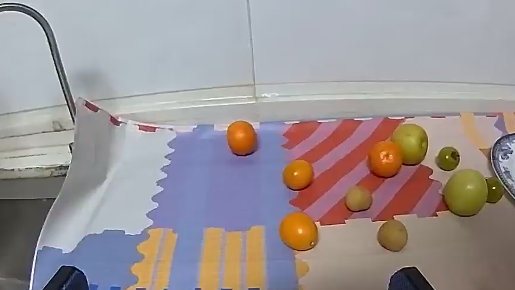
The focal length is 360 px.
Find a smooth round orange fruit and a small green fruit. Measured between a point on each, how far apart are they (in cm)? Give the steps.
Smooth round orange fruit: pixel (385, 160), depth ~ 38.0 cm
Small green fruit: pixel (447, 160), depth ~ 38.5 cm
Difference in the image plane ~ 8.9 cm
Depth difference = 38.5 - 38.0 = 0.5 cm
Straight-line distance = sqrt(difference in the image plane**2 + depth difference**2) = sqrt(8.9**2 + 0.5**2) = 8.9 cm
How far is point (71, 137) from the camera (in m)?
0.512
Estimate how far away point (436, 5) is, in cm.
40.2
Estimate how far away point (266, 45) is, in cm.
45.2
